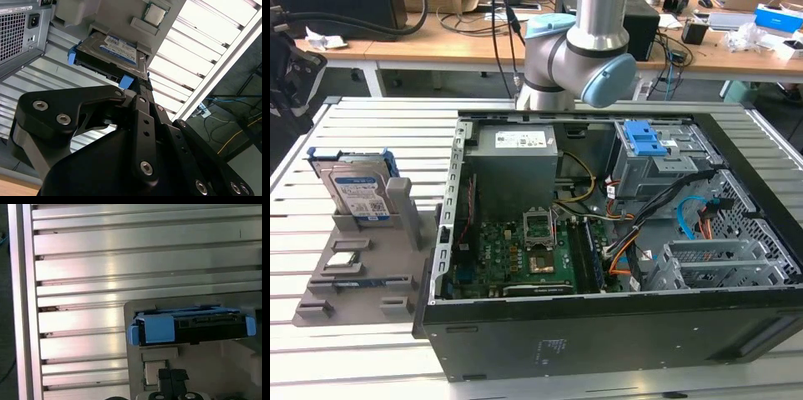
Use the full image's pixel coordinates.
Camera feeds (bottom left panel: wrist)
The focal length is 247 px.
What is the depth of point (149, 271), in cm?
38.2
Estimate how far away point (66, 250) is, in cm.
38.0
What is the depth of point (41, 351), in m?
0.372
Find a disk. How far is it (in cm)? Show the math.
Pixel: (206, 327)
Opposite edges: (128, 330), (254, 320)
Size in pixels = sqrt((254 - 128)^2 + (330 - 320)^2) = 126 px
True size: about 11.2 cm
Depth = focal length * true size / size in pixels = 247 * 11.2 / 126 = 22.0 cm
